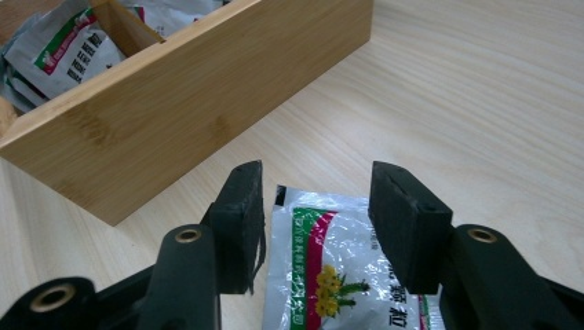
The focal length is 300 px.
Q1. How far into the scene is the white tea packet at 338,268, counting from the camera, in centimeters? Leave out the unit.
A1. 14.1

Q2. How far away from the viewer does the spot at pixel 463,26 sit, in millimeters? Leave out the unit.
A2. 241

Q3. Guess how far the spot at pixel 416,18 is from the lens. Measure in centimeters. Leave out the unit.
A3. 25.5

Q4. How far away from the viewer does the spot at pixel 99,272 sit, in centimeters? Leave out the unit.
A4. 15.7

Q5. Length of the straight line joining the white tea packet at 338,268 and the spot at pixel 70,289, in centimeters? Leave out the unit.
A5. 11.0

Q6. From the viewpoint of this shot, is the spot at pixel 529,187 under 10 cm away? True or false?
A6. False.

